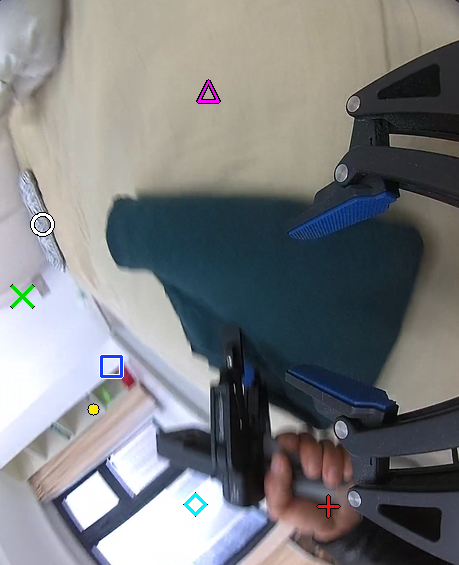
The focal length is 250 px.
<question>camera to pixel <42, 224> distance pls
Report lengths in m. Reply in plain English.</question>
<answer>It's roughly 1.03 m from the lens.</answer>
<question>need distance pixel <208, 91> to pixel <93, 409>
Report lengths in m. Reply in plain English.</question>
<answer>Around 2.60 m.</answer>
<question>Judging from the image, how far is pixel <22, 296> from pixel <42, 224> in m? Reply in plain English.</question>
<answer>roughly 0.79 m</answer>
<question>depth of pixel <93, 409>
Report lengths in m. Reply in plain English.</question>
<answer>The depth is 1.96 m.</answer>
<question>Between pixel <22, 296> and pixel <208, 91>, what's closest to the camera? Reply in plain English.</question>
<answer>It looks like pixel <208, 91> is nearer.</answer>
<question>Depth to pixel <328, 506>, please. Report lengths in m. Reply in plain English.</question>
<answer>Around 0.15 m.</answer>
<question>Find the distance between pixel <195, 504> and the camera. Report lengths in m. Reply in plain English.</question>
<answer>Somewhere near 1.56 m.</answer>
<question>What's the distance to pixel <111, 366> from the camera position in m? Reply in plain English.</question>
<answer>It's 1.90 m away.</answer>
